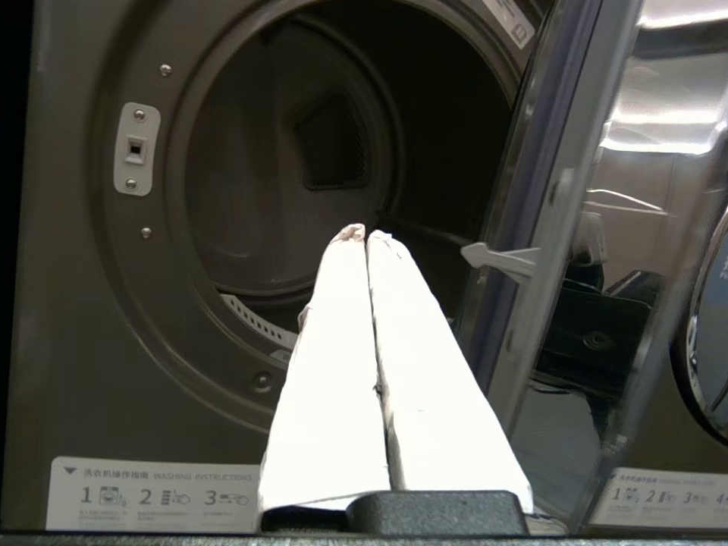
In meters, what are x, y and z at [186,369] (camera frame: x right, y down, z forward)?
(-0.177, 0.096, 0.485)

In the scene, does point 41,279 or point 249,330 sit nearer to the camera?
point 41,279

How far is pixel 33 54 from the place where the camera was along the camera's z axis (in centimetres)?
36.2

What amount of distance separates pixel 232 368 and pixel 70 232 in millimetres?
201

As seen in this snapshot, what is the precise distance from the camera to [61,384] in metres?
0.437

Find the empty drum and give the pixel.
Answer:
(289, 166)

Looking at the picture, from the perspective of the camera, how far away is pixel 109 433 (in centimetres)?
46.4

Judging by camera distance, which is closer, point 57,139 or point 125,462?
point 57,139

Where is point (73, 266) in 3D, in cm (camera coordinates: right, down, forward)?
(-25.4, -0.6, 41.6)

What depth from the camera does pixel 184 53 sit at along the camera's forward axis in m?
0.400

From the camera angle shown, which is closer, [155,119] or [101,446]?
[155,119]

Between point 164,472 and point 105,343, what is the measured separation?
0.151 m

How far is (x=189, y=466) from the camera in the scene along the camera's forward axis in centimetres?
50.2

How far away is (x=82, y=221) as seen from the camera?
0.408m

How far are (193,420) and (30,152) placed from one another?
0.942ft

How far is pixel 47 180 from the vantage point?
388mm

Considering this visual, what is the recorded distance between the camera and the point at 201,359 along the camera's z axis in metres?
0.492

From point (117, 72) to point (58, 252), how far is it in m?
0.158
